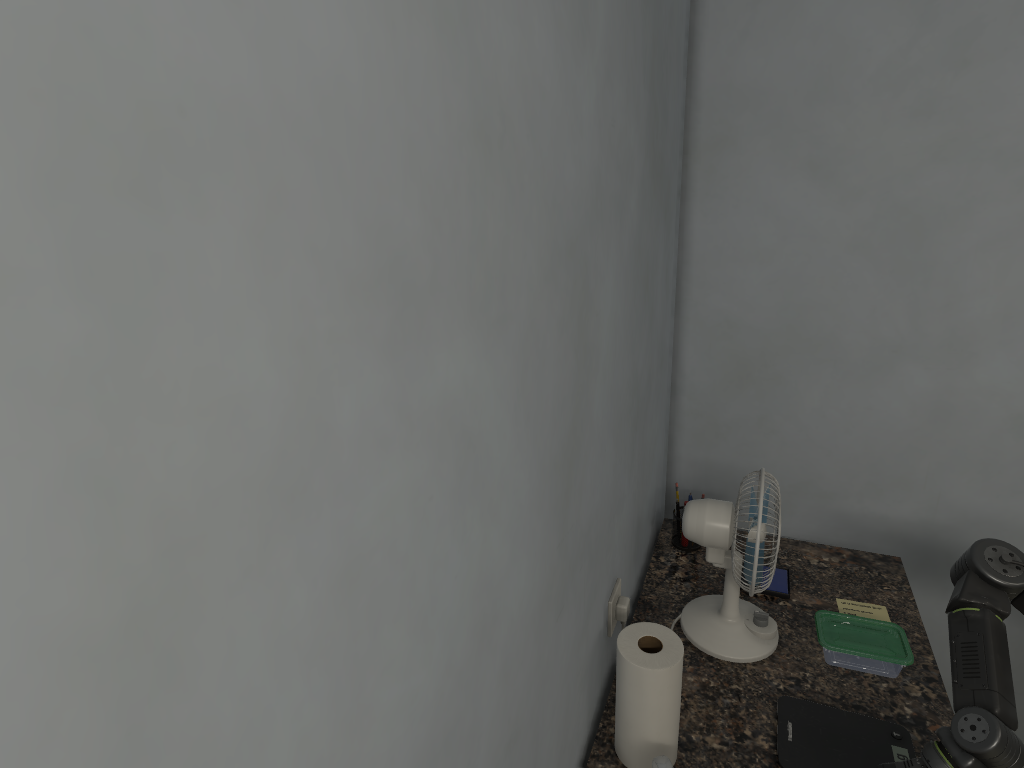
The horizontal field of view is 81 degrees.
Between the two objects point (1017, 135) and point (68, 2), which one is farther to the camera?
point (1017, 135)

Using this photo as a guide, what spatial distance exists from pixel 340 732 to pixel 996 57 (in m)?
1.749

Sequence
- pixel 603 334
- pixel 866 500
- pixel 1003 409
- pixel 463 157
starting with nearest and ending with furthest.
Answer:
pixel 463 157 < pixel 603 334 < pixel 1003 409 < pixel 866 500

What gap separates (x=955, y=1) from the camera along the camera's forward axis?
1.299 meters

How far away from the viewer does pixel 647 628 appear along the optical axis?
1054 mm

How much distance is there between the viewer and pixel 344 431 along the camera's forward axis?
35.8 cm

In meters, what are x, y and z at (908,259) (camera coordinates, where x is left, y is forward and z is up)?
(-0.974, 1.473, 0.306)

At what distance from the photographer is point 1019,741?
33.63 inches

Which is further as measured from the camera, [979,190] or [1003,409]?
[1003,409]

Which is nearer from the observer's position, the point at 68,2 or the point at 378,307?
the point at 68,2

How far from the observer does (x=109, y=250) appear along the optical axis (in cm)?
22.0

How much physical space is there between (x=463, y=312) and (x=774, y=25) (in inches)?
55.32

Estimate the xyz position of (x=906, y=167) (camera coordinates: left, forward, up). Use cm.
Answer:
(-93.4, 141.9, 51.2)

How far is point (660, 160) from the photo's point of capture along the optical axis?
4.219ft

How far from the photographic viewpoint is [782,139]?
1.497 meters

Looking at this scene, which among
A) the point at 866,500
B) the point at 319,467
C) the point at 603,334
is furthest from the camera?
the point at 866,500

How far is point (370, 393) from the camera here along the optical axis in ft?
1.243

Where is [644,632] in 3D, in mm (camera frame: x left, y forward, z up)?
(-231, 1045, -433)

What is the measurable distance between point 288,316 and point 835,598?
1.561 m

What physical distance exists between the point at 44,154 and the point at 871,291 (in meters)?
1.709

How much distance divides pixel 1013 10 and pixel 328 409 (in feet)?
5.554

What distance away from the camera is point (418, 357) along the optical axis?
42.9 centimetres

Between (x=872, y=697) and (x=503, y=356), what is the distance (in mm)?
1133
